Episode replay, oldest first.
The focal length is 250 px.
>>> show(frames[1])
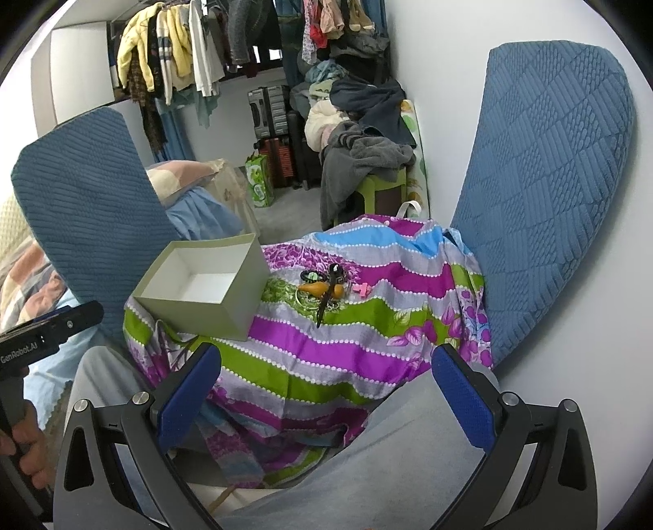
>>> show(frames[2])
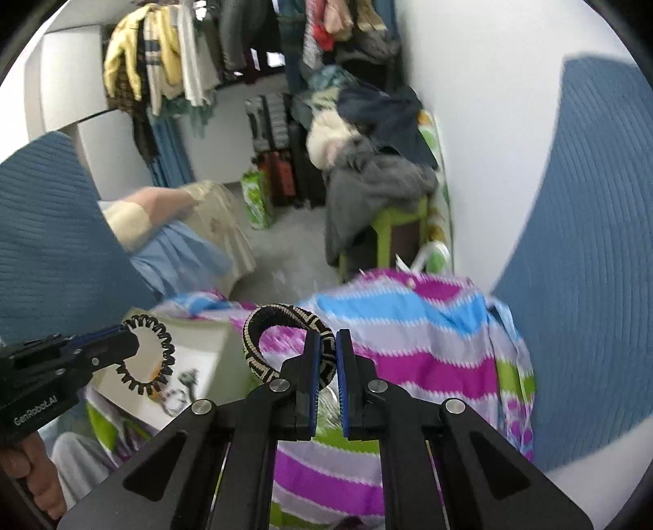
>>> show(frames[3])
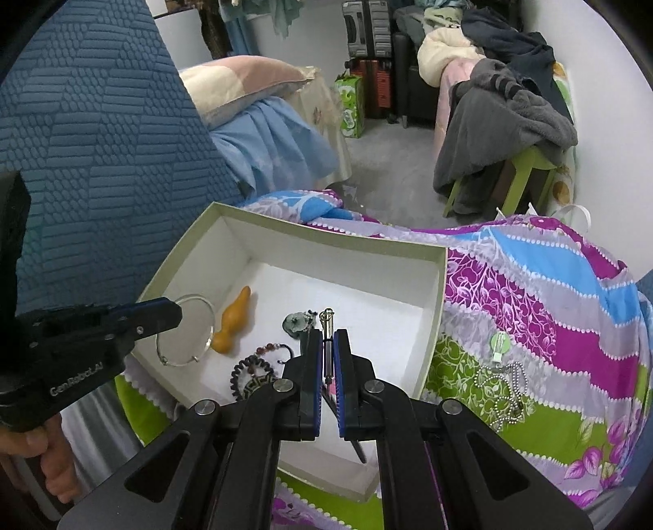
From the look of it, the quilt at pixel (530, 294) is 22.7 cm from the camera.
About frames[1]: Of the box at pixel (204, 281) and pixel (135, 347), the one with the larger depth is the box at pixel (204, 281).
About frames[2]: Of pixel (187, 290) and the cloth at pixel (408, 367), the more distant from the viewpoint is pixel (187, 290).
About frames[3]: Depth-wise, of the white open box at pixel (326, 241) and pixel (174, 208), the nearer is the white open box at pixel (326, 241).
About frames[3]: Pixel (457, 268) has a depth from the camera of 26.1 cm.
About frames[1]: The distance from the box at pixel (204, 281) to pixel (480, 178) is 65.6 cm.
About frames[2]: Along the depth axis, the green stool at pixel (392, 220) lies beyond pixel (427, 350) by 37.4 cm.
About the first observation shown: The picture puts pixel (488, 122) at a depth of 33.5 cm.
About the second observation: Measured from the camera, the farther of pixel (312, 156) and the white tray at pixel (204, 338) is pixel (312, 156).
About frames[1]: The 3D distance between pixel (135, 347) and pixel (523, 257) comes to 66.4 cm.
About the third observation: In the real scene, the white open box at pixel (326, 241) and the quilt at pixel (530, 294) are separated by 25.4 cm, point to point.
